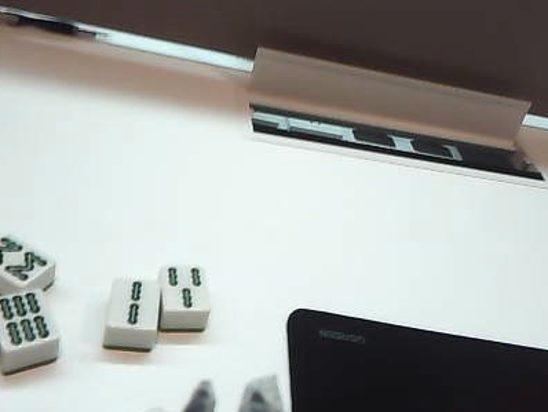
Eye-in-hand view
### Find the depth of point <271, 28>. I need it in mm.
732 millimeters.

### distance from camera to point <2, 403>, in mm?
373 millimeters.

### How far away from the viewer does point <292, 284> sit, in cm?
50.9 centimeters.

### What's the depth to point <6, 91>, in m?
0.614 meters.

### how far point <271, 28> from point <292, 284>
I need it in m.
0.354 meters.

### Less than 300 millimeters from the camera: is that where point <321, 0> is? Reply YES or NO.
NO.

